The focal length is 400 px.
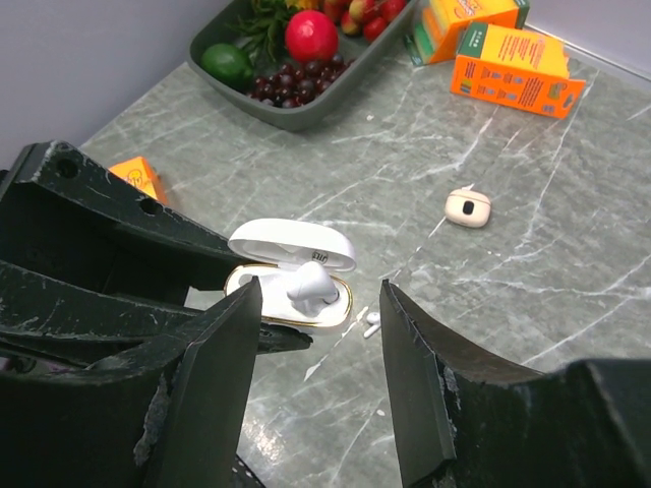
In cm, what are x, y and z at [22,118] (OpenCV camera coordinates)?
(-44.5, -17.7, 56.7)

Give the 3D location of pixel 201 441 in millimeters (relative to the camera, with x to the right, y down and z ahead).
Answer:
(-28, 43, 84)

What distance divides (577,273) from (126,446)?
513 millimetres

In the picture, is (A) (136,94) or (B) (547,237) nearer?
(B) (547,237)

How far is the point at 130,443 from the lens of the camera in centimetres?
5.9

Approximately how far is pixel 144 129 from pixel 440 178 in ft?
1.498

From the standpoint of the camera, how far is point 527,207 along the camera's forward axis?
503 millimetres

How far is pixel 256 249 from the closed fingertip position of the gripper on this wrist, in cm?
3.6

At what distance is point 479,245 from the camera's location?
0.489 metres

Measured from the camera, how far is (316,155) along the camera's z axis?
1.863ft

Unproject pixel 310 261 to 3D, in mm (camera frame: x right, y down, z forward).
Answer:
(-9, 8, 162)

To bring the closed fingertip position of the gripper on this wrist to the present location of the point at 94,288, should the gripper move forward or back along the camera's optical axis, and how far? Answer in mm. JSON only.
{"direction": "forward", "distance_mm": 21}

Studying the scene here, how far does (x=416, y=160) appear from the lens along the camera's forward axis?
548mm

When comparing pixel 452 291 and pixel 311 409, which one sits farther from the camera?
pixel 452 291

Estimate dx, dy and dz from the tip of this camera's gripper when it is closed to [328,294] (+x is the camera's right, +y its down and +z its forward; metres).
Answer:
(0.003, 0.002, 0.010)

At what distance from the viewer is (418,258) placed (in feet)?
1.609

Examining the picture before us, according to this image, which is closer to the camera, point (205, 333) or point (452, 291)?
point (205, 333)

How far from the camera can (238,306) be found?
11.6 centimetres

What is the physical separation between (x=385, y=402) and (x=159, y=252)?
33.0cm

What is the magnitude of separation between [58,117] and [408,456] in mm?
714

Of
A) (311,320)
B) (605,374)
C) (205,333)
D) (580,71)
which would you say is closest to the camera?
(605,374)

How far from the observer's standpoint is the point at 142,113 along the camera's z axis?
63.8cm

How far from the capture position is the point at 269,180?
0.559m

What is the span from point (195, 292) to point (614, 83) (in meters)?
0.649

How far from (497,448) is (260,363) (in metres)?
0.438

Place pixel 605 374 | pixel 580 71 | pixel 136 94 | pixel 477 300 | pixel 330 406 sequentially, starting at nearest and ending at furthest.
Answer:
pixel 605 374 → pixel 330 406 → pixel 477 300 → pixel 580 71 → pixel 136 94

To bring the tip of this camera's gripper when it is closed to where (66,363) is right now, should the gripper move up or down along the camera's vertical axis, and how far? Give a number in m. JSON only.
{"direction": "down", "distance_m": 0.029}
